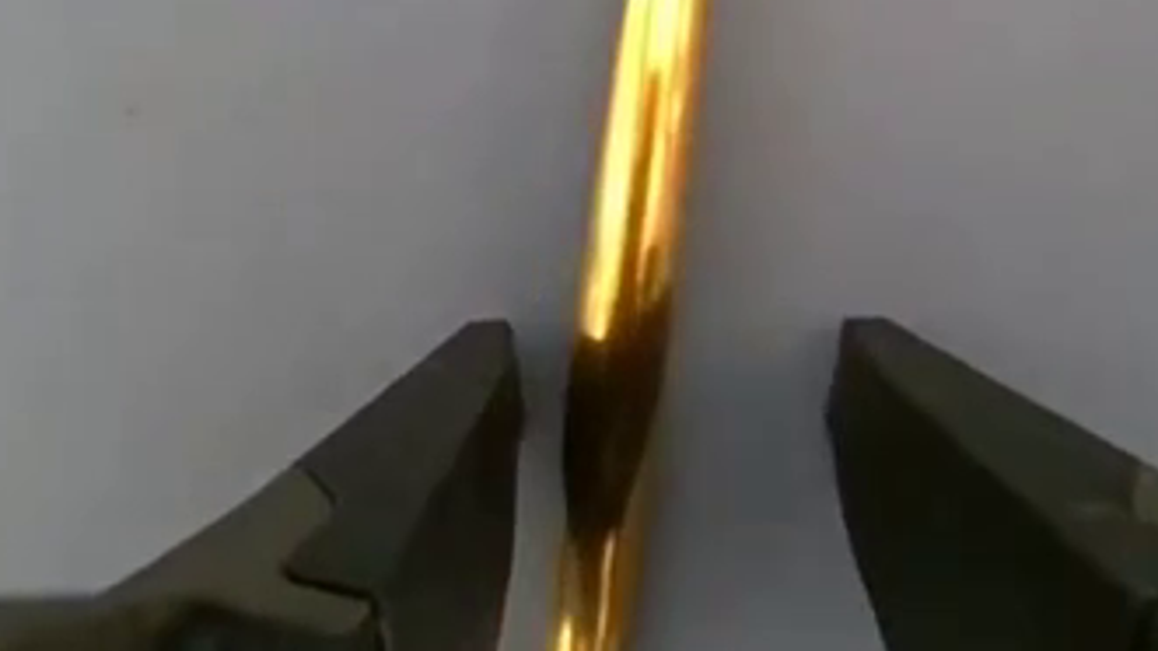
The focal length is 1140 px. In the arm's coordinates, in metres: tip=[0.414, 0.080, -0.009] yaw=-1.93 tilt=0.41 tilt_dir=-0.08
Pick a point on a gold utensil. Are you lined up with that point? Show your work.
Gold utensil: at (648, 99)
Where the gripper would land: (674, 395)
Gap right in the image ~ -0.002 m
Gap up in the image ~ 0.027 m
Image right, in the arm's axes = (cos(yaw), sin(yaw)) = (cos(-1.93), sin(-1.93)) = (-0.352, -0.936)
Image up, in the arm's axes = (-sin(yaw), cos(yaw)) = (0.936, -0.352)
Move = gap right * image right + gap up * image up = -0.002 * (-0.352, -0.936) + 0.027 * (0.936, -0.352) = (0.026, -0.008) m
New position = tip + move = (0.414, 0.080) + (0.026, -0.008) = (0.440, 0.072) m
Length of the move = sqrt(0.026**2 + (-0.008)**2) = 0.027 m
Lined up (within 0.02 m)? 0.027 >= 0.02, so no
